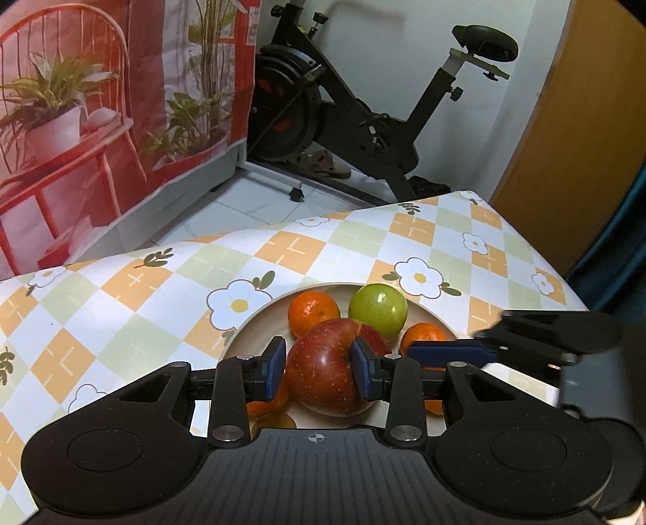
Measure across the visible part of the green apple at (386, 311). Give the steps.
Real span ≈ 4.3 cm
Edges: (356, 293), (404, 323)
Apparent span = √((404 - 356)² + (323 - 293)²) = 57 px
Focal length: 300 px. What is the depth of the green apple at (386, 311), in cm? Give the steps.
Distance = focal length × real span / apparent span = 300 × 4.3 / 57 = 22.6 cm
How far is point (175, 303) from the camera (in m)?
0.24
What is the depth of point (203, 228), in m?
1.01
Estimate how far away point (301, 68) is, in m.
0.90
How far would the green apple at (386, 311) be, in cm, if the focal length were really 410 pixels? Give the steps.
Distance = focal length × real span / apparent span = 410 × 4.3 / 57 = 30.9 cm
